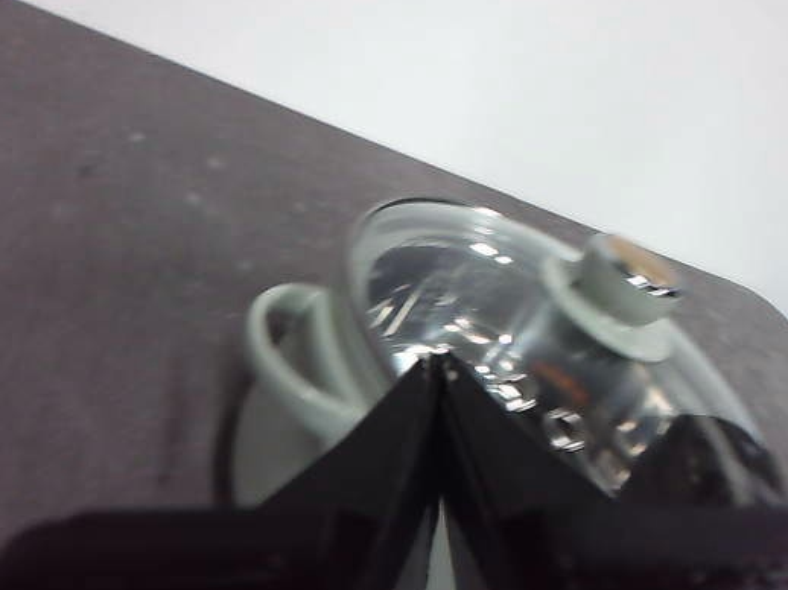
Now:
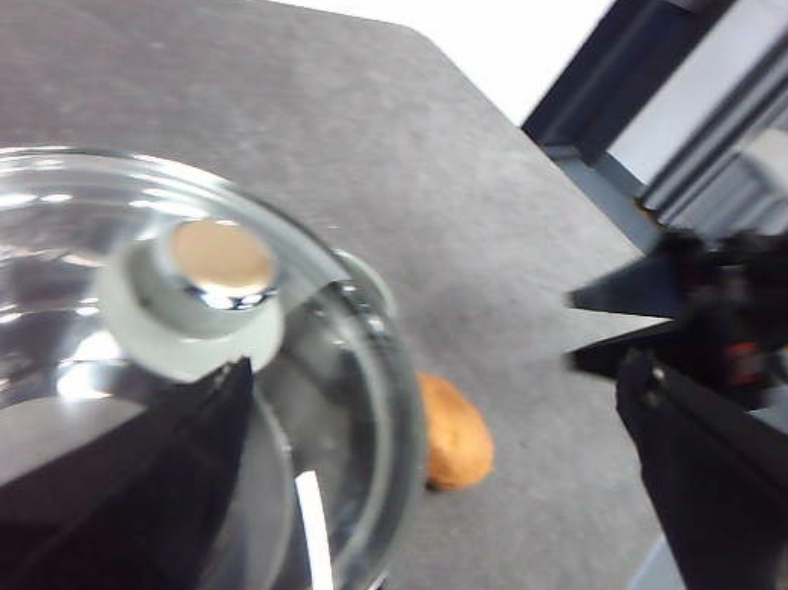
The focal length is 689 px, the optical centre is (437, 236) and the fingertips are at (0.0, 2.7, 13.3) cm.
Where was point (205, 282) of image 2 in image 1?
[630, 271]
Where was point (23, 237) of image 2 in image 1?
[478, 276]
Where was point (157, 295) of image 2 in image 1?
[589, 274]
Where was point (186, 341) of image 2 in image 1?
[609, 318]
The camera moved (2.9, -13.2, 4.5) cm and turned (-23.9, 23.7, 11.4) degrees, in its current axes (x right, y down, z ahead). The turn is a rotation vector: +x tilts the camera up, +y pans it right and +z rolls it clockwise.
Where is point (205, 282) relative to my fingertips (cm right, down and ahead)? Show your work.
Match in image 1: (630, 271)
Lens distortion: small
With the camera's turn undone = (630, 271) rotated by (23.9, -23.7, -11.4) degrees = (313, -40)
Disparity in y = -40 - 282 = -322 px
Pixels from centre = -40 - 236 = -276 px
Depth = (focal length * move down - pixels from centre * move ahead) / disparity = (689 * (-13.2) - (-276) * 4.5) / (-322) = (-9094.8 - (-1242)) / (-322) = -7852.8 / (-322) = 24.4 cm
Right of the camera = (x - centre x) * depth / focal length = (205 - 437) * 24.4 / 689 = -8.2 cm
Down from the camera = (y - centre y) * depth / focal length = (282 - 236) * 24.4 / 689 = 1.6 cm
From the fingertips = (right, down, depth) - fingertips = (-8.2, 1.6, 24.4) - (0.0, 2.7, 13.3) = (-8.2, -1.1, 11.1) cm
Between the fingers? no
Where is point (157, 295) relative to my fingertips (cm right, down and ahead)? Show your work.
Match in image 1: (589, 274)
Lens distortion: small
With the camera's turn undone = (589, 274) rotated by (23.9, -23.7, -11.4) degrees = (272, -31)
Disparity in y = -31 - 295 = -326 px
Pixels from centre = -31 - 236 = -267 px
Depth = (focal length * move down - pixels from centre * move ahead) / disparity = (689 * (-13.2) - (-267) * 4.5) / (-326) = (-9094.8 - (-1201.5)) / (-326) = -7893.3 / (-326) = 24.2 cm
Right of the camera = (x - centre x) * depth / focal length = (157 - 437) * 24.2 / 689 = -9.8 cm
Down from the camera = (y - centre y) * depth / focal length = (295 - 236) * 24.2 / 689 = 2.1 cm
From the fingertips = (right, down, depth) - fingertips = (-9.8, 2.1, 24.2) - (0.0, 2.7, 13.3) = (-9.8, -0.6, 10.9) cm
Between the fingers? no
